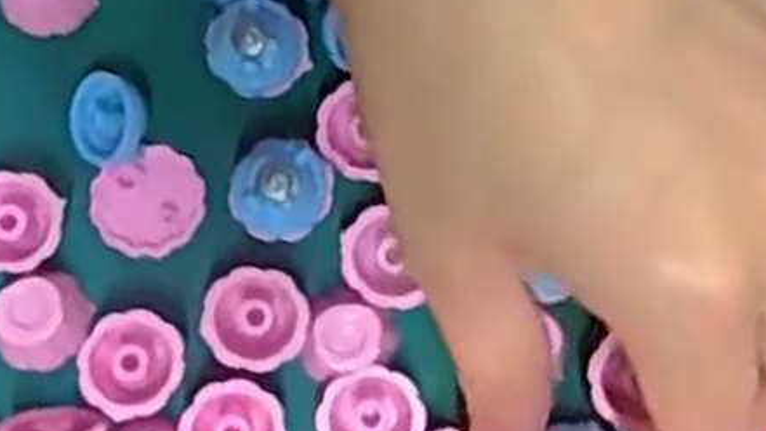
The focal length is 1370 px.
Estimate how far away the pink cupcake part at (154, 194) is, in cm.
28.8
